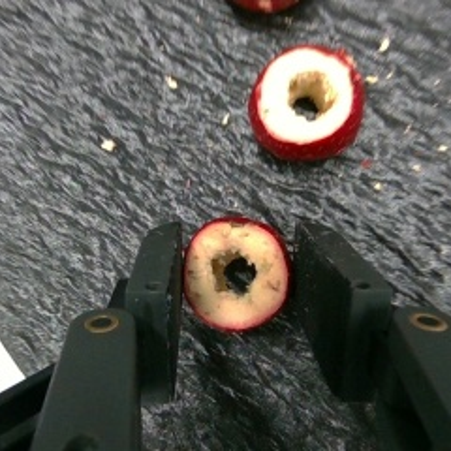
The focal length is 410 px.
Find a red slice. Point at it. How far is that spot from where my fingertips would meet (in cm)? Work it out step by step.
Where the fingertips would meet: at (234, 249), depth ~ 11.2 cm
Red slice: at (312, 76), depth ~ 10.6 cm
Forward = object depth - fingertip depth = 10.6 - 11.2 = -0.6 cm
Right of the fingertips ~ 2.0 cm
Down from the fingertips ~ -4.5 cm
Total distance = sqrt(forward**2 + right**2 + down**2) = sqrt((-0.6)**2 + 2.0**2 + (-4.5)**2) = 5.0 cm
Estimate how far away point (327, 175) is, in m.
0.121
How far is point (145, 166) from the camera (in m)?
0.134
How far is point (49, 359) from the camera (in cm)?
12.7
